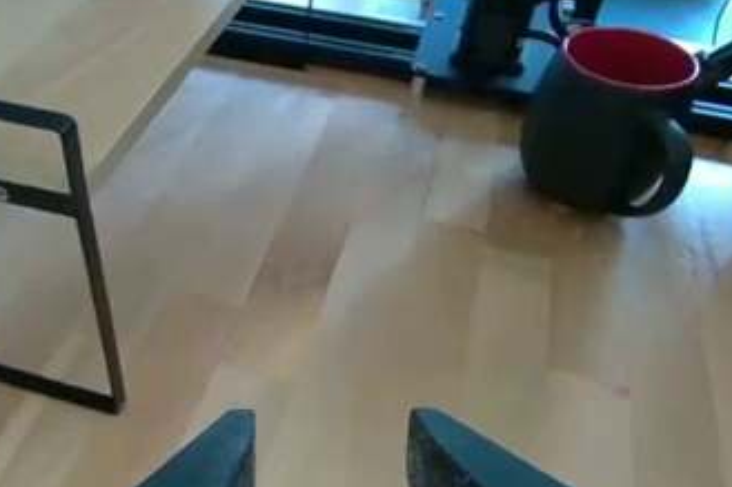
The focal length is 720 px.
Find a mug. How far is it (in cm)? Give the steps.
Position in the image: (604, 145)
Edge pixels: (600, 212), (619, 26)
Span in pixels = √((619 - 600)² + (212 - 26)²) = 187 px
True span ≈ 13.0 cm
Distance = focal length · true span / span in pixels = 720 · 13.0 / 187 = 50.1 cm
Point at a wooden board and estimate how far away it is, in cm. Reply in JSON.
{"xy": [61, 21], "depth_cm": 39.9}
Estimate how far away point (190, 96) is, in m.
0.635
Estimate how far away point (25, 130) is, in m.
0.323
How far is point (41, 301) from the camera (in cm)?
45.9
